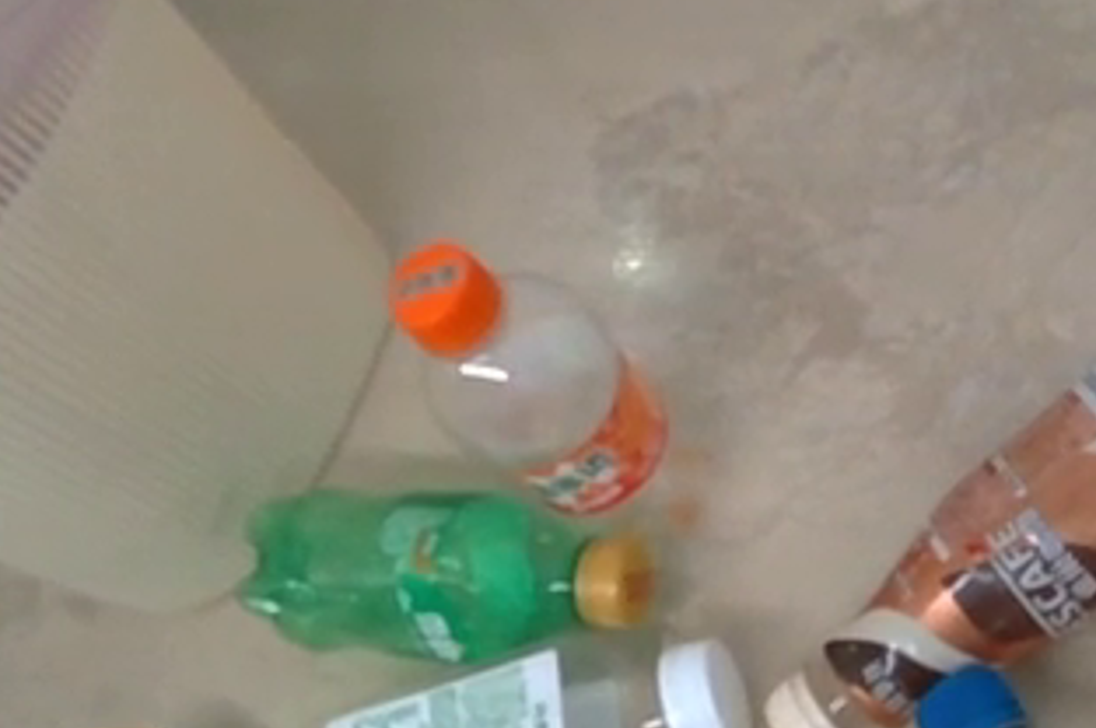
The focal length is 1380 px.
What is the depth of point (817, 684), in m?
0.437
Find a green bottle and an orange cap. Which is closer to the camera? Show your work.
Green bottle: at (456, 579), depth ~ 47.9 cm
Orange cap: at (446, 299), depth ~ 40.5 cm
Depths: 40.5 < 47.9
Closer: orange cap
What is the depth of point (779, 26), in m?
0.636
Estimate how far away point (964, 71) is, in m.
0.582
